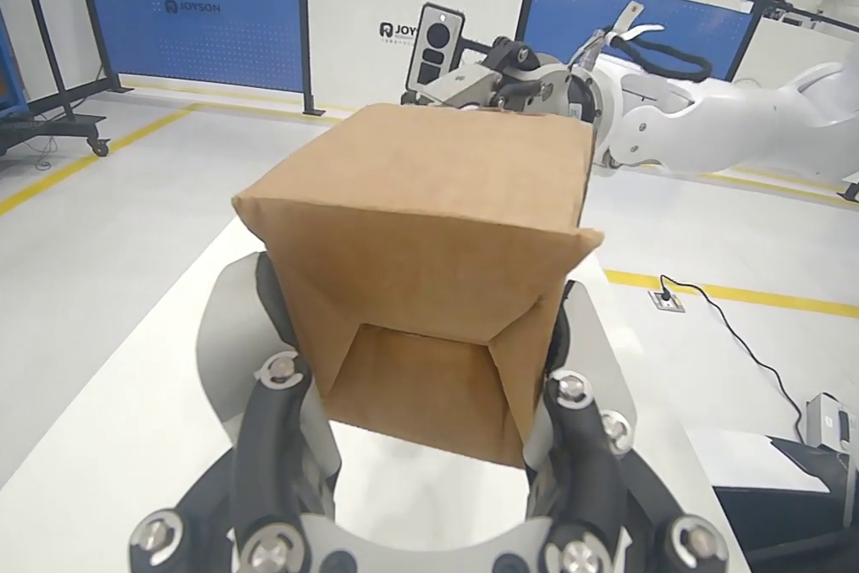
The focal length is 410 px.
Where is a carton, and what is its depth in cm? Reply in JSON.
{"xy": [426, 215], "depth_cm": 8.3}
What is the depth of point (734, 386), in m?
1.342
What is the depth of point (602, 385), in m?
0.092
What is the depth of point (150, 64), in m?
2.869
